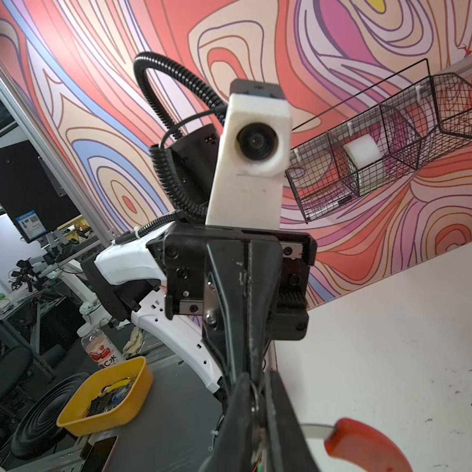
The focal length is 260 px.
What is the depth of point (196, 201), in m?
0.206
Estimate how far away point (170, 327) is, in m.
0.465
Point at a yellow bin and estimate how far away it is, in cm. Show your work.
Location: (71, 420)
Edge pixels: (60, 413), (151, 383)
Span in pixels = sqrt((151 - 60)^2 + (413 - 383)^2) = 96 px
True span ≈ 25.8 cm
Depth = focal length * true span / span in pixels = 260 * 25.8 / 96 = 69.9 cm
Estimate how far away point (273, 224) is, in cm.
18.2
